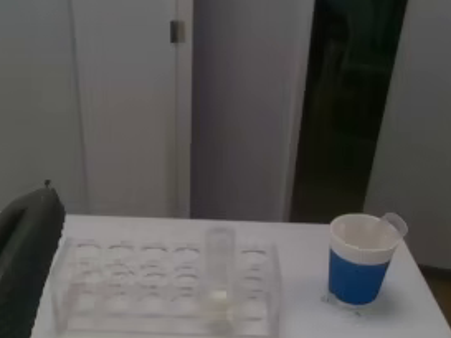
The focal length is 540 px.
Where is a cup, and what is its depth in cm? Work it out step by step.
Location: (367, 236)
Endpoints: (368, 215), (368, 302)
Size in pixels = 302 - 215 = 87 px
Real size ≈ 10.0 cm
Depth = focal length · real size / size in pixels = 540 · 10.0 / 87 = 62.1 cm
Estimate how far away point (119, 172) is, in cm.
141.7
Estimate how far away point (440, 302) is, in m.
1.725
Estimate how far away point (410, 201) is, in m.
1.717
